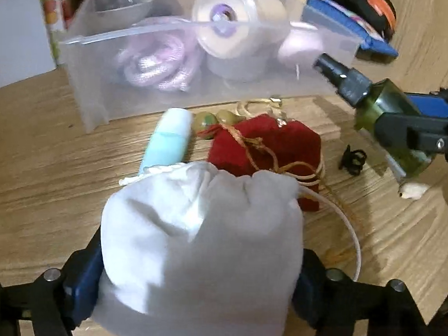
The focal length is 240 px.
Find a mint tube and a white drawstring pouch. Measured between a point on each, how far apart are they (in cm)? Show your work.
Mint tube: pixel (167, 142), depth: about 15.4 cm
White drawstring pouch: pixel (202, 263), depth: about 7.6 cm
Difference in the image plane: about 5.2 cm
Depth difference = 15.4 - 7.6 = 7.8 cm
Distance = sqrt(difference in the image plane^2 + depth difference^2) = sqrt(5.2^2 + 7.8^2) = 9.4 cm
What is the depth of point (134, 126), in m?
0.18
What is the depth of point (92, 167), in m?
0.16
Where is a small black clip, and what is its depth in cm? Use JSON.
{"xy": [352, 159], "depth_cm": 15.2}
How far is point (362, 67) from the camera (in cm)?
29.1
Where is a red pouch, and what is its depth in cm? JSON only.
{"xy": [268, 145], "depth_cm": 14.7}
